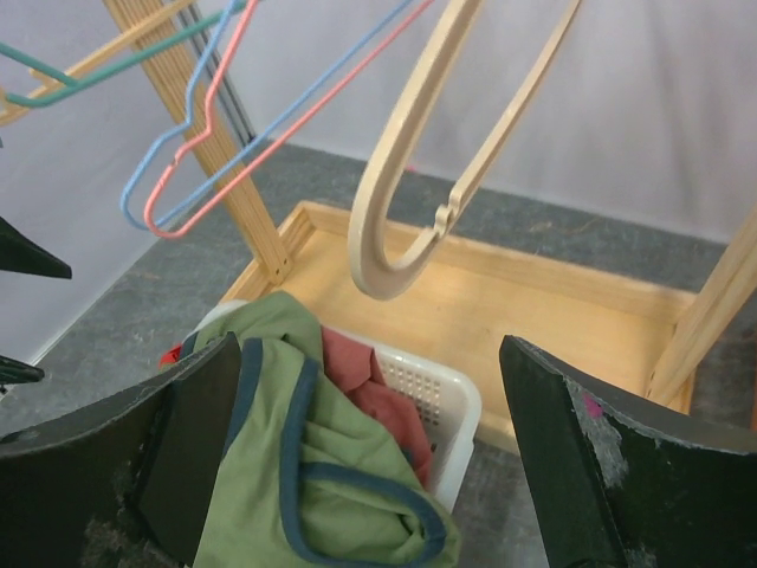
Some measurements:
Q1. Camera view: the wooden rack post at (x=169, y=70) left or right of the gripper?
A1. left

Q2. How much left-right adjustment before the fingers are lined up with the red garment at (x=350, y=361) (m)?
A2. left: 0.023 m

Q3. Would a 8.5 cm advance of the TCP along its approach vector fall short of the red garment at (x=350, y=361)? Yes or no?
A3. yes

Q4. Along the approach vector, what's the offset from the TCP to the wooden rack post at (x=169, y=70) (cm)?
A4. 37.9 cm

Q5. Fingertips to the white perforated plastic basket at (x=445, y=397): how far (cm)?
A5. 34.8 cm

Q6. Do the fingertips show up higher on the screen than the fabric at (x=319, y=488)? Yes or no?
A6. yes

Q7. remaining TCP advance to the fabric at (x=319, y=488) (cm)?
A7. 3.9 cm

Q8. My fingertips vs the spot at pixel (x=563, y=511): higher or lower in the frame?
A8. higher

